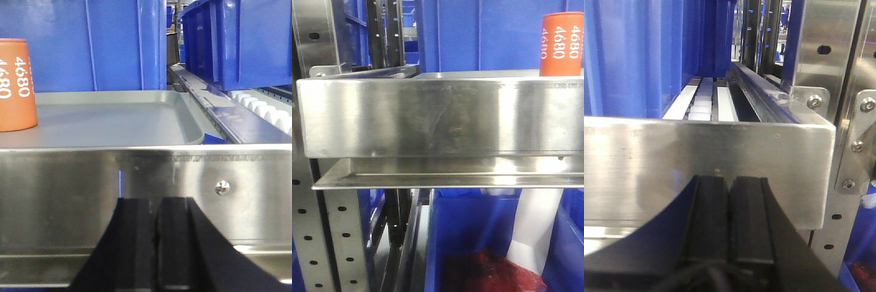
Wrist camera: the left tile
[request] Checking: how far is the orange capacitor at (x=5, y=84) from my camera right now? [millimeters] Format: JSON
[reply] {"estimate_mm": 270}
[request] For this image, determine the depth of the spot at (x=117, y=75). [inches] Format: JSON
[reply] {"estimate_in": 16.7}
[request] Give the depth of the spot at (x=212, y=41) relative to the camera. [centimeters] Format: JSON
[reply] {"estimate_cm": 56.1}
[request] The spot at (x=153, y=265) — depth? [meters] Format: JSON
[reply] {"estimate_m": 0.076}
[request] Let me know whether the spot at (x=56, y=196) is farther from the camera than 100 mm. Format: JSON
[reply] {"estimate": true}
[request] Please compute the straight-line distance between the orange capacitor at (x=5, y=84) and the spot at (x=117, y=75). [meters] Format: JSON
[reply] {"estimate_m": 0.182}
